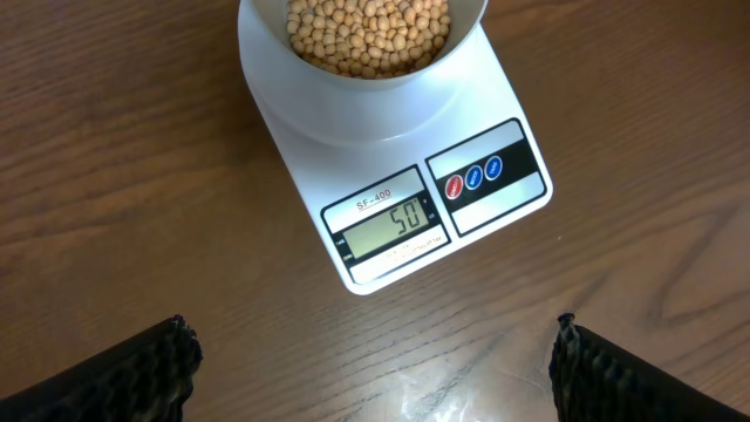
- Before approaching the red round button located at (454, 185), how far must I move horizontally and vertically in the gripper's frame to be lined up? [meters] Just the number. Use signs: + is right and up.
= 0.049, -0.020
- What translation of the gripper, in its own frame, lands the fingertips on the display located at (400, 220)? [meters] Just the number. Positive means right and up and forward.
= 0.014, -0.039, 0.143
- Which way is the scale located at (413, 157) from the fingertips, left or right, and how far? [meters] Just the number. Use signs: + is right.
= 0.022
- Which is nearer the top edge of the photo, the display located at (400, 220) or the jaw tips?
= The display located at (400, 220).
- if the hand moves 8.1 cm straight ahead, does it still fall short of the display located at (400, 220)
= Yes.
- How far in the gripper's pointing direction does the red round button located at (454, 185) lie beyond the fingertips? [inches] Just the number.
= 6.1
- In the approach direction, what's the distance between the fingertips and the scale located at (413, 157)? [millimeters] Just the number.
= 159
